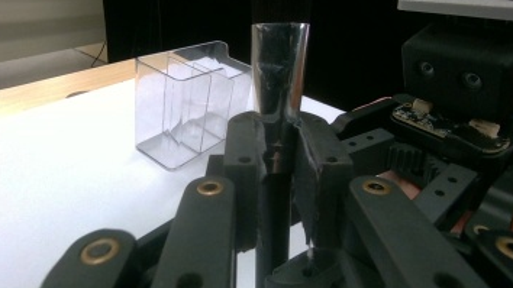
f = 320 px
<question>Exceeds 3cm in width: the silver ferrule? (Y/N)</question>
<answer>N</answer>
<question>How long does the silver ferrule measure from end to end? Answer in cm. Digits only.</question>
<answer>4.0</answer>
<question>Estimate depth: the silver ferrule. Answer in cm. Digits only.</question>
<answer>8.0</answer>
